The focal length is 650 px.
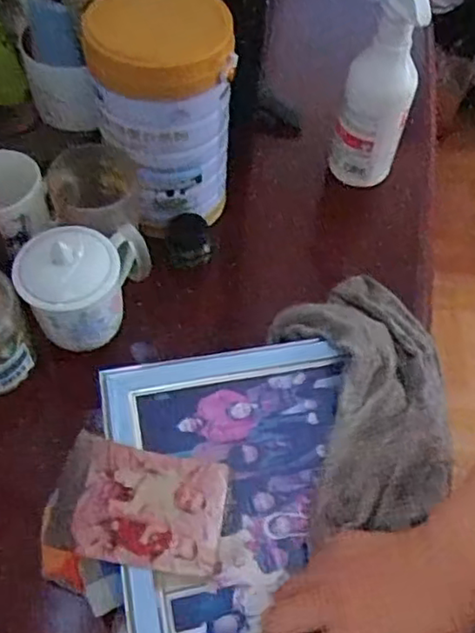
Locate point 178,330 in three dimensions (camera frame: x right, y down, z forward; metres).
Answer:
(-0.094, 0.023, 1.038)

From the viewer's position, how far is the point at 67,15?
58.7 cm

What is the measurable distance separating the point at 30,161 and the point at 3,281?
5.17 inches

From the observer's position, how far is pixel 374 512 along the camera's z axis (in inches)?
19.37

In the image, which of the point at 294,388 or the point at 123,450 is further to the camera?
the point at 294,388

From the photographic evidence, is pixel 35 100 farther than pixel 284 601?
Yes

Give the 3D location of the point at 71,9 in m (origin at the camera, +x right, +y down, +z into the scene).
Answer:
(-0.152, -0.281, 0.591)

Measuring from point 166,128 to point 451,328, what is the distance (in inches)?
41.67

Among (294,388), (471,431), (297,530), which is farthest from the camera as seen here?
(471,431)

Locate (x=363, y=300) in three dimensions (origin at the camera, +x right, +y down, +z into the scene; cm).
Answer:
(12.0, -1.5, 62.5)

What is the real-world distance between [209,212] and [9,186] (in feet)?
0.643

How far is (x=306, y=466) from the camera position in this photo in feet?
1.717

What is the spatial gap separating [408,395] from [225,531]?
0.619 feet

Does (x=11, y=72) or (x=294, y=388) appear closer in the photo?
(x=294, y=388)

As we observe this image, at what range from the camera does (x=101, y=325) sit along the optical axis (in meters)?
0.561

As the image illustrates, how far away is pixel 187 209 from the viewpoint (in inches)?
25.62

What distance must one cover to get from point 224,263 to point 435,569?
2.103ft

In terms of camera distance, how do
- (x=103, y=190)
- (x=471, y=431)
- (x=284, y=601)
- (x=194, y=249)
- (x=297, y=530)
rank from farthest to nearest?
(x=471, y=431) → (x=194, y=249) → (x=103, y=190) → (x=297, y=530) → (x=284, y=601)

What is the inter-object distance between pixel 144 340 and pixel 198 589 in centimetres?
60.0

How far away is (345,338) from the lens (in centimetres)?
55.7

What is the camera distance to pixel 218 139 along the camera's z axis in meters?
0.598

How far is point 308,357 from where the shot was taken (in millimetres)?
565

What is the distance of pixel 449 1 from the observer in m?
1.615
